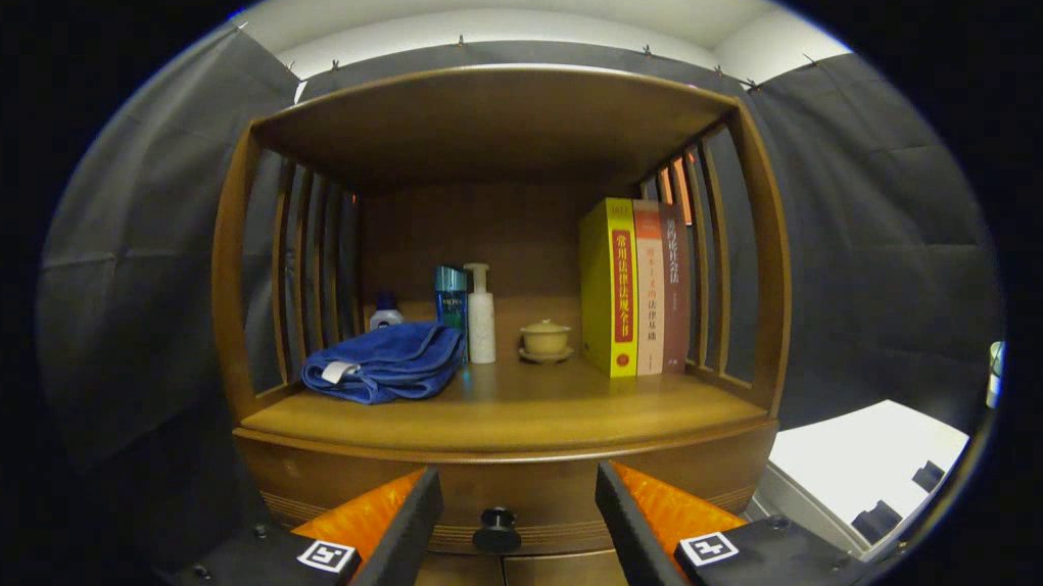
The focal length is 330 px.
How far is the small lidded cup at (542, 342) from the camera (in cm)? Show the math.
True size ≈ 8.7 cm
Opposite edges: (519, 342), (569, 342)
Size in pixels = 569 - 519 = 50 px
Depth = focal length * true size / size in pixels = 330 * 8.7 / 50 = 57.4 cm
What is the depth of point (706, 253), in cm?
41.8
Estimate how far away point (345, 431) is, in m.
0.292
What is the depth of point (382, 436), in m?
0.287
